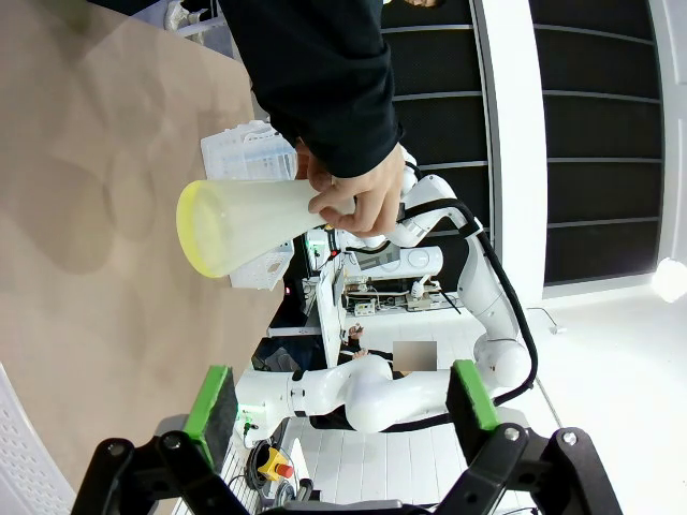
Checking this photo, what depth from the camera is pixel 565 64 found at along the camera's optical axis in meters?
3.597

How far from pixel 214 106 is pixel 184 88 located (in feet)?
0.378

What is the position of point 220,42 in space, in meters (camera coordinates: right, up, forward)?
(-0.946, 1.734, 2.582)

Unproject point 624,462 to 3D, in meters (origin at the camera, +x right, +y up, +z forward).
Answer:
(2.309, -1.622, 2.263)

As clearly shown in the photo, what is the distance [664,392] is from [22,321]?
177.22 inches

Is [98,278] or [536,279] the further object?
[536,279]

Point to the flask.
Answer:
(252, 221)

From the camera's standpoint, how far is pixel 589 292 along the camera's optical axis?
4.740 meters

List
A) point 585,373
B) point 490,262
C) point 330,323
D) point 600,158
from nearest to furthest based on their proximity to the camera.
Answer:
point 490,262, point 330,323, point 585,373, point 600,158

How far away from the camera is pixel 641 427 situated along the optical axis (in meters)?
2.518

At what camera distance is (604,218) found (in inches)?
172.52

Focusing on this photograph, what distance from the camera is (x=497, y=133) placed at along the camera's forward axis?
3.995m

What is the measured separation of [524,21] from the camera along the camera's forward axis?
3391 millimetres

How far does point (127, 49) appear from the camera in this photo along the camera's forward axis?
372 millimetres

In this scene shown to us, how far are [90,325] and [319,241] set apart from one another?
167.9 cm

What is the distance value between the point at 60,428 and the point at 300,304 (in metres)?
2.580

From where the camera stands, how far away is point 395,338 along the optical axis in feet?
15.169

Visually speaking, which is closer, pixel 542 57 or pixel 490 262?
pixel 490 262
